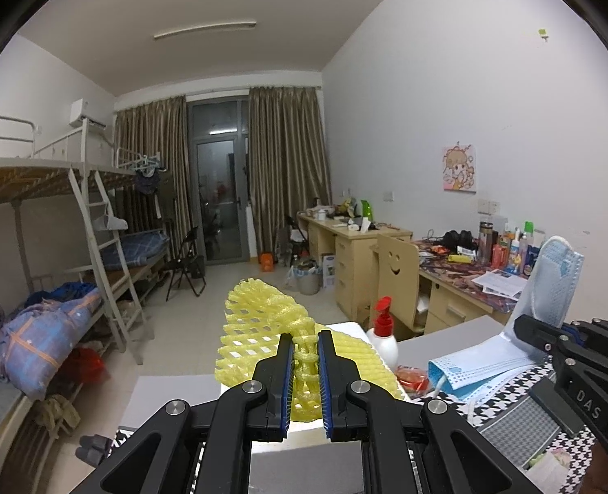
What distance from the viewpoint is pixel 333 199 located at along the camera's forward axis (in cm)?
372.2

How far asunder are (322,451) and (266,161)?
3.699m

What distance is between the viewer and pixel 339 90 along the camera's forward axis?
9.627 ft

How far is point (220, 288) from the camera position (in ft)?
9.401

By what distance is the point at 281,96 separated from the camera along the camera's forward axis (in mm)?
3364

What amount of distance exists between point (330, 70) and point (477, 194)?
10.048ft

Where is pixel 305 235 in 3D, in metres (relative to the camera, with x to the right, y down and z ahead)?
(0.024, -0.150, 3.249)

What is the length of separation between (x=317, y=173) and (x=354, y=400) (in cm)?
382.5

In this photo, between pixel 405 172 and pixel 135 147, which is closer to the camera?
pixel 405 172

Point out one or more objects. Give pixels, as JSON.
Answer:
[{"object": "yellow foam net", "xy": [262, 315]}]

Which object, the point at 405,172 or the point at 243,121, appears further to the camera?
the point at 243,121

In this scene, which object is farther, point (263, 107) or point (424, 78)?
point (263, 107)

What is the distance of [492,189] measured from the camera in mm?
1096

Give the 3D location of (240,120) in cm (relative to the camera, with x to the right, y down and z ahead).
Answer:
(-96.1, -198.0, 346.0)

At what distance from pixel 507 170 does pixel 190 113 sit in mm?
3942

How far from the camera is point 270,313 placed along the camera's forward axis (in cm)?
11.8

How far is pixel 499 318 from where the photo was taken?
60.8cm

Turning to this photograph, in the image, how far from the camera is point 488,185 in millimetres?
1123
